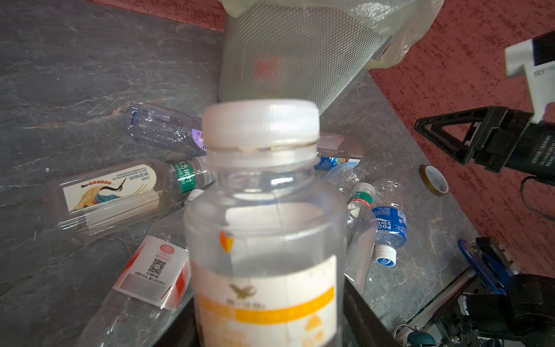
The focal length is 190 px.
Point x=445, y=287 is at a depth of 16 inches.
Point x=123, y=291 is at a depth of 7 inches.
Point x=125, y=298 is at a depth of 7 inches.
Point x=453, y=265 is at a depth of 17 inches.
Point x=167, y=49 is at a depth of 16 inches.
